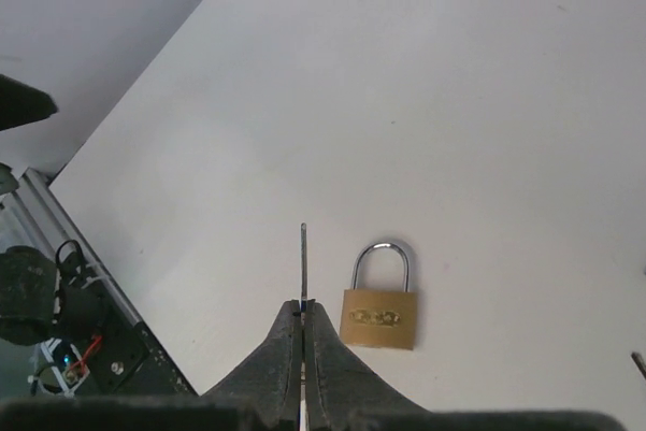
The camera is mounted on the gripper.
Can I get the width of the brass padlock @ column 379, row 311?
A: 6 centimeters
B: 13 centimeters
A
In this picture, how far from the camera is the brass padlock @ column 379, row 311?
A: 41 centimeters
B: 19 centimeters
A
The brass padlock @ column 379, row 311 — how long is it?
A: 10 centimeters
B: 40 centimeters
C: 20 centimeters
A
